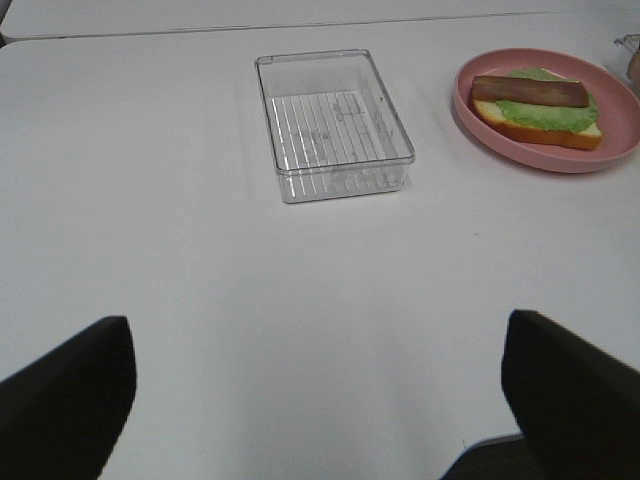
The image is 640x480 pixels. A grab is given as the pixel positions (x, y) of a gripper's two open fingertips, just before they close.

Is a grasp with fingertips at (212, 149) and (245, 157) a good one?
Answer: No

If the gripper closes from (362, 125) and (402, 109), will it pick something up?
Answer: Yes

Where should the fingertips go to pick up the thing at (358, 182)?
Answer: [[361, 123], [405, 119]]

